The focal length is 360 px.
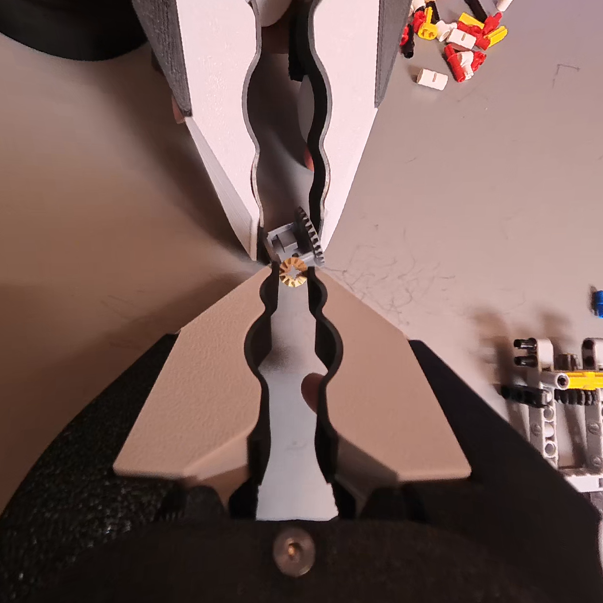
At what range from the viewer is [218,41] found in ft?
0.38

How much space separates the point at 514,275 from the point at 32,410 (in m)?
0.24

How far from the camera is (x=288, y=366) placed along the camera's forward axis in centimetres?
16.6

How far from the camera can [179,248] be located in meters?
0.17

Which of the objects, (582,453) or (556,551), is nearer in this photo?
(556,551)

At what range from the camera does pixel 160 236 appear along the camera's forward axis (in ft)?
0.55

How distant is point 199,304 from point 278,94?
12.6cm

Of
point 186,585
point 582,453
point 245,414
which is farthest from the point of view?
point 582,453

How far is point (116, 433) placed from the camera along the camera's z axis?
6.9cm

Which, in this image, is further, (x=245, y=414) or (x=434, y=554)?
(x=245, y=414)

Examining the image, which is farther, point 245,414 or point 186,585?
point 245,414

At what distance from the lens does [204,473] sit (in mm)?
64

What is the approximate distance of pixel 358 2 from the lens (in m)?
0.12

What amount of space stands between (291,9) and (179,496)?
0.18 m

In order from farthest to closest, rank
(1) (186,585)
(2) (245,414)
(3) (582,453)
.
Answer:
(3) (582,453)
(2) (245,414)
(1) (186,585)

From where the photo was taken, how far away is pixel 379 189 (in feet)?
0.65

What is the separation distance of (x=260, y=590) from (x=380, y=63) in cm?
15.7

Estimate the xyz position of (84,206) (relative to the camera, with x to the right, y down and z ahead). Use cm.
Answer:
(-10.1, -4.4, 16.5)

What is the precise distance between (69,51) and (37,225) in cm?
9.1

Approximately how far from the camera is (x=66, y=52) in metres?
0.17

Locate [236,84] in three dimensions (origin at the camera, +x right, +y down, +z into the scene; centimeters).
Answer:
(-2.3, -7.6, 12.4)

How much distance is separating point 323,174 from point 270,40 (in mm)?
76

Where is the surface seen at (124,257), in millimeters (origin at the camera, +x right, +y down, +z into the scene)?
(-82, -21, 163)
